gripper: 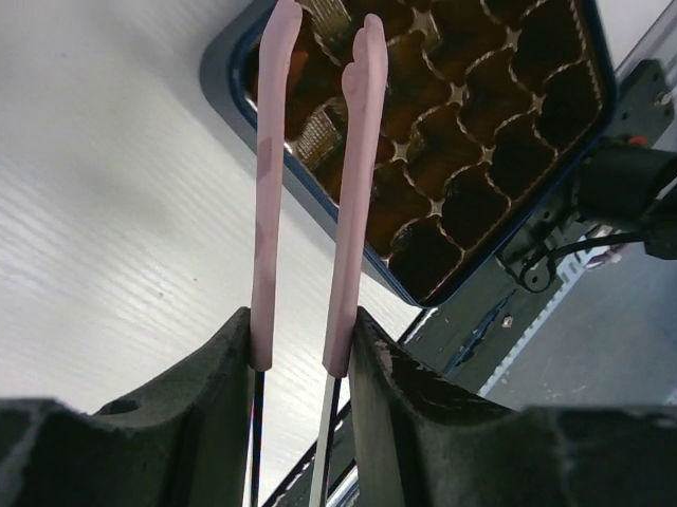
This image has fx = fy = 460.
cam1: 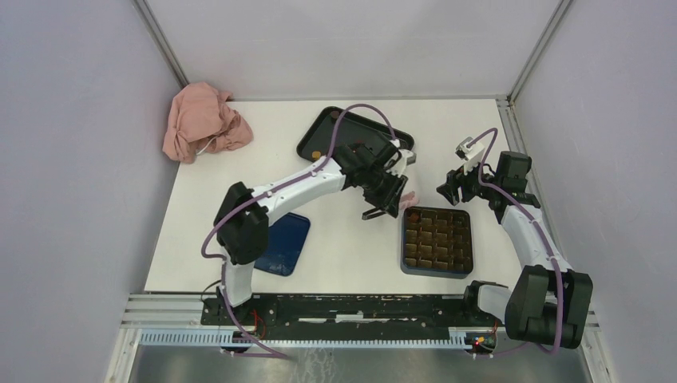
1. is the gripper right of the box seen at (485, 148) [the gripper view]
no
